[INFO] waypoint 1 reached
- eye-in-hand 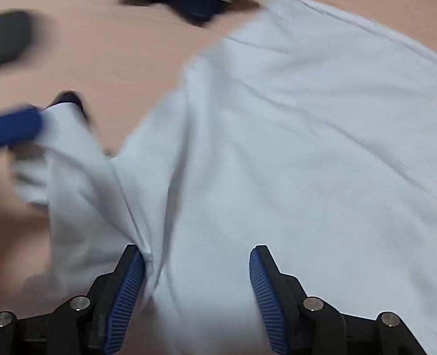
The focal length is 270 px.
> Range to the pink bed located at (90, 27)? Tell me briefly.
Close to 0.283 m.
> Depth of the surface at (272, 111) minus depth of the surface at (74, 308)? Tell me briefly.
Around 0.131 m deeper.
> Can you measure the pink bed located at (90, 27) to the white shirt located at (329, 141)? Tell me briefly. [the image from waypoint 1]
Approximately 0.308 m.
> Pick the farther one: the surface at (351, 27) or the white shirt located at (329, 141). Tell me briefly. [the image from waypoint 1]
It would be the surface at (351, 27).
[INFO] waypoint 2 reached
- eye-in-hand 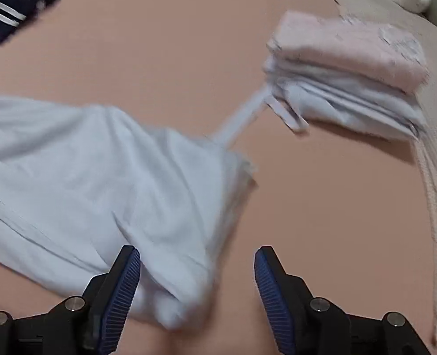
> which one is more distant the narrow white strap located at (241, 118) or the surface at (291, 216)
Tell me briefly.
Looks like the narrow white strap located at (241, 118).
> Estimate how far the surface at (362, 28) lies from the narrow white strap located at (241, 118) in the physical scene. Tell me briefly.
~0.215 m
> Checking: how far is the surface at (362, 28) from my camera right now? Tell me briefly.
It's 0.281 m away.
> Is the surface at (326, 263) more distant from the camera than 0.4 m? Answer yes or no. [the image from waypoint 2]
no
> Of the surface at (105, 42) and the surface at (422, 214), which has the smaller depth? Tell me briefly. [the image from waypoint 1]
I'd say the surface at (422, 214).
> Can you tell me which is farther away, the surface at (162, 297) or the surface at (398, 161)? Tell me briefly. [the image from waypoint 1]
The surface at (398, 161) sits farther back.
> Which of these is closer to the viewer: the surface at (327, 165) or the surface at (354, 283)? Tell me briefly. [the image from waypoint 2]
Pretty sure it's the surface at (354, 283).
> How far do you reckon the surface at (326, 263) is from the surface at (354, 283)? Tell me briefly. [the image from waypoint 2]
It's about 0.034 m.
